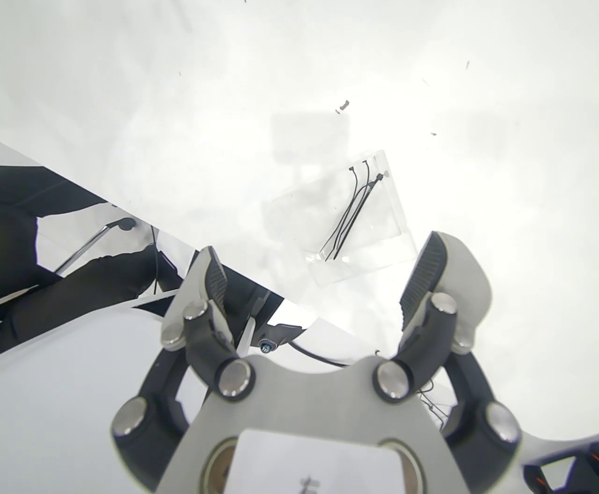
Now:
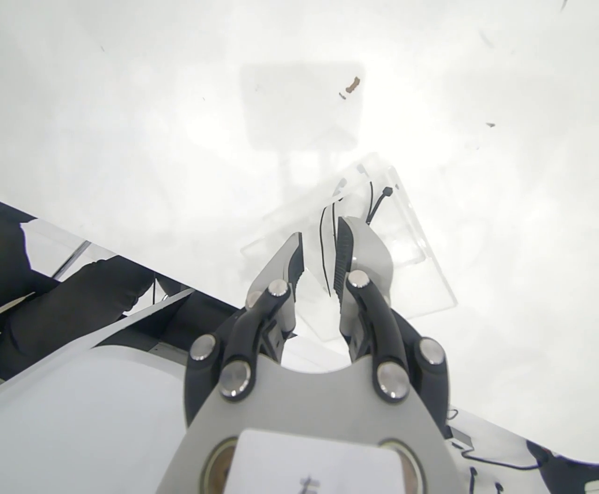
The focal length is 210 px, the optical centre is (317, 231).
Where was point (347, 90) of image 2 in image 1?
[340, 108]
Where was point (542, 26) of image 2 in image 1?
[461, 74]
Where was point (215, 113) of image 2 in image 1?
[250, 119]
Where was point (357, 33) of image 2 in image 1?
[348, 74]
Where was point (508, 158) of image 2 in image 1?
[448, 157]
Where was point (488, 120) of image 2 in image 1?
[432, 131]
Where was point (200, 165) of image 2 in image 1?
[234, 155]
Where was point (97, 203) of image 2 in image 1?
[148, 182]
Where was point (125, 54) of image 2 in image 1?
[194, 77]
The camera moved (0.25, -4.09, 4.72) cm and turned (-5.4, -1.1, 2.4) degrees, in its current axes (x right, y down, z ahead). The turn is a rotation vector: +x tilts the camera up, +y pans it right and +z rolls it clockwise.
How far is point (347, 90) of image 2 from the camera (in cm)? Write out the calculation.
Match in image 1: (340, 108)
Lens distortion: small
With the camera's turn undone = (340, 108) rotated by (5.4, 1.1, -2.4) degrees = (340, 78)
Shift in y = 78 - 90 = -12 px
Pixels from centre = 78 - 231 = -153 px
Depth = (focal length × move down - pixels from centre × move ahead) / shift = (210 × (-4.09) - (-153) × 4.72) / (-12) = (-858.9 - (-722.16)) / (-12) = -136.74 / (-12) = 11.4 cm
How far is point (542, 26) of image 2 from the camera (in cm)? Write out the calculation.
Match in image 1: (461, 74)
Lens distortion: small
With the camera's turn undone = (461, 74) rotated by (5.4, 1.1, -2.4) degrees = (472, 31)
Shift in x = 472 - 542 = -70 px
Pixels from centre = 472 - 317 = 155 px
Depth = (focal length × move right - pixels from centre × move ahead) / shift = (210 × 0.25 - 155 × 4.72) / (-70) = (52.5 - 731.6) / (-70) = -679.1 / (-70) = 9.7 cm
